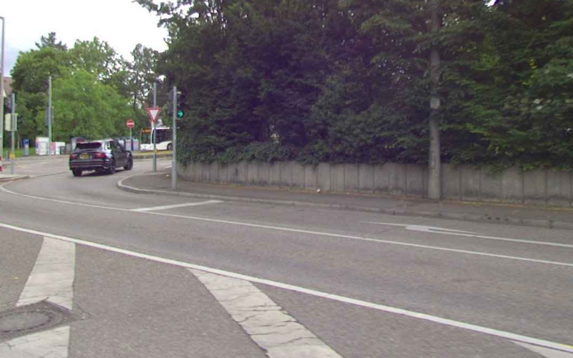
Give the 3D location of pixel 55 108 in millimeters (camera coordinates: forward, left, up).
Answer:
(62132, 27500, 8135)

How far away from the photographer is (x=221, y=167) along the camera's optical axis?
61.7 feet

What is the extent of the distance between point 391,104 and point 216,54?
646 centimetres

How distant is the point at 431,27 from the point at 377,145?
13.0ft

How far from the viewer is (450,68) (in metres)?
12.7

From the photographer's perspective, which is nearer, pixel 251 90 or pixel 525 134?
pixel 525 134

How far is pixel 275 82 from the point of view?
656 inches

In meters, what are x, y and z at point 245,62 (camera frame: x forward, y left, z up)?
(16.93, 1.33, 3.65)

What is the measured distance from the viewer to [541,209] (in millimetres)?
11284

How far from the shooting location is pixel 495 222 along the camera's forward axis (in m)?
10.2

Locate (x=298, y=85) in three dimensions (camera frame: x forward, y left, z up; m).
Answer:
(16.10, -0.37, 2.79)

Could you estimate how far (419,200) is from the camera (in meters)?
13.3

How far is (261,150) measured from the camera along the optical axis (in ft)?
57.2

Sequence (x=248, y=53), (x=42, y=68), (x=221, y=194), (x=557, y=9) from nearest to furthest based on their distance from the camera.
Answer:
(x=557, y=9) → (x=221, y=194) → (x=248, y=53) → (x=42, y=68)

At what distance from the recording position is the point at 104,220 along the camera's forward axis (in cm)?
1074

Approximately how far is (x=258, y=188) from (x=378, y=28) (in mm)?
6453

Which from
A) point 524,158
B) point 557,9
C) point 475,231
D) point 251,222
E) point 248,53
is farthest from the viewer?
point 248,53

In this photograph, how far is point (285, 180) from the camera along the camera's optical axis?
17.0 meters

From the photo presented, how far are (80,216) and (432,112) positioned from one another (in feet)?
30.1

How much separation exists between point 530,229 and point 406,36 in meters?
5.88

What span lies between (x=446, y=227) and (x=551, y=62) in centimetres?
460
